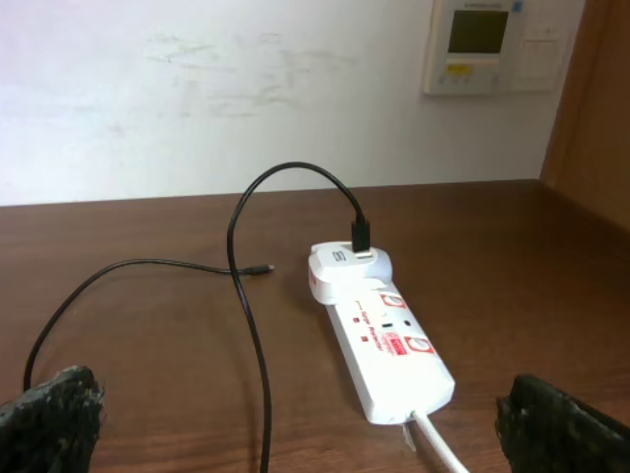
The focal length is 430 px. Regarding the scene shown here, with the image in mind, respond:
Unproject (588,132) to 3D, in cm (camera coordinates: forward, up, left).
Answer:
(63.0, 15.4, -40.3)

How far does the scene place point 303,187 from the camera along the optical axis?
0.65 meters

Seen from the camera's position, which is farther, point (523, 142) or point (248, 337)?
point (523, 142)

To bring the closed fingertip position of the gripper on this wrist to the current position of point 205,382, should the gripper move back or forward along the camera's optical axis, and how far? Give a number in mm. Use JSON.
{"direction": "forward", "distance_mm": 220}

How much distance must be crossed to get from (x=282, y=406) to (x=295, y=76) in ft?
1.40

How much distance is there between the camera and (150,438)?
10.72 inches

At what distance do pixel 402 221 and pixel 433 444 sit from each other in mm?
342

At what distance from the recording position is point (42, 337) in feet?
1.14

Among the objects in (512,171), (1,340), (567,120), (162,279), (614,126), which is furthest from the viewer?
(512,171)

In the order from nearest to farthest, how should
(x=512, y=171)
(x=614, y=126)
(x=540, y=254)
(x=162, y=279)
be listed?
(x=162, y=279), (x=540, y=254), (x=614, y=126), (x=512, y=171)

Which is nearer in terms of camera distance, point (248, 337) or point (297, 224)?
point (248, 337)

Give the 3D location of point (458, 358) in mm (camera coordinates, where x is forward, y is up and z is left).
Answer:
(349, -99, -117)

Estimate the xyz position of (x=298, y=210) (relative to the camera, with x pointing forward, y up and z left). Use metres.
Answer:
(0.585, 0.035, 0.023)

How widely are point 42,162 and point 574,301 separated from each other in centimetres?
64.2

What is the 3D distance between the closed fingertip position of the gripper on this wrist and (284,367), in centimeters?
24.7

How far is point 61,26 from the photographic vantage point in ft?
1.57

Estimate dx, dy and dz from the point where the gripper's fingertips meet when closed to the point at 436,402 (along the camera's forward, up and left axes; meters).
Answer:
(0.196, -0.079, -0.085)

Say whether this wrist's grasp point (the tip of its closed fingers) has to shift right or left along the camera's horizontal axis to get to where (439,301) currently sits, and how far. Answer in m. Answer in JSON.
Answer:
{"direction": "right", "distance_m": 0.122}

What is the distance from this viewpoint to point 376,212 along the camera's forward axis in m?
0.59

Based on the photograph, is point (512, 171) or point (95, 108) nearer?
point (95, 108)

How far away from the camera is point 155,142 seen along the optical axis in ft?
1.85

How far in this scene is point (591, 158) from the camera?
0.63 meters

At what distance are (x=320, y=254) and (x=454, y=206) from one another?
0.32 meters

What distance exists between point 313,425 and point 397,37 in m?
0.50

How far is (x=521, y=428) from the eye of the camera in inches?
3.53

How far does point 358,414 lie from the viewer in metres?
0.30

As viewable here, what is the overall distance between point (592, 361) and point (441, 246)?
199mm
